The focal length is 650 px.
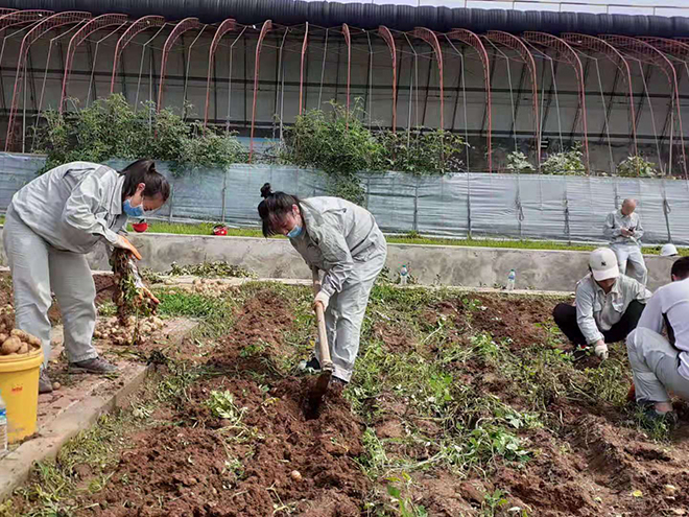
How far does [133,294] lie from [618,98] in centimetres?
1992

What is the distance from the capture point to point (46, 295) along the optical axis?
3.98 meters

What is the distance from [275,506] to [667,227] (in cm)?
1329

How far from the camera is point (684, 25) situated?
63.8ft

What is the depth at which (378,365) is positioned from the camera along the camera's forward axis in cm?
526

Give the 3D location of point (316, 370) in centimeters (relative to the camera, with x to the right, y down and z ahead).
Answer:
(-21, 86, 496)

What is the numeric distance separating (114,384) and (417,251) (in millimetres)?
6785

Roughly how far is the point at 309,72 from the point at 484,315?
49.2 feet

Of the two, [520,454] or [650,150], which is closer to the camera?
[520,454]

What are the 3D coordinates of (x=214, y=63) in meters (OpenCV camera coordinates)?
(-4.10, -6.17, 20.54)

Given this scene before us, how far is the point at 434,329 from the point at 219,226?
638cm

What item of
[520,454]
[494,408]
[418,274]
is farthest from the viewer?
[418,274]

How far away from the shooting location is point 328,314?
4.90 m

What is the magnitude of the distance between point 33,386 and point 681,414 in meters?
3.94

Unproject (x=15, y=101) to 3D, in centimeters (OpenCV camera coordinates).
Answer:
(-911, -434, 1817)

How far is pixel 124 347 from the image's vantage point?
5.18m

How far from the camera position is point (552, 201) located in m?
13.9

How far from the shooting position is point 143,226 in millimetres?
10377

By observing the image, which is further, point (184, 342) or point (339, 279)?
point (184, 342)

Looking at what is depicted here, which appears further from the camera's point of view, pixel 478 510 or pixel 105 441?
pixel 105 441

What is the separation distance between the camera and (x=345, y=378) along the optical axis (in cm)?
450

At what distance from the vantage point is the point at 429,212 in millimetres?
13957

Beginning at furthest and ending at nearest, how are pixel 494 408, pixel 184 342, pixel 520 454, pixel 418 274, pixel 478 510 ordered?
pixel 418 274
pixel 184 342
pixel 494 408
pixel 520 454
pixel 478 510
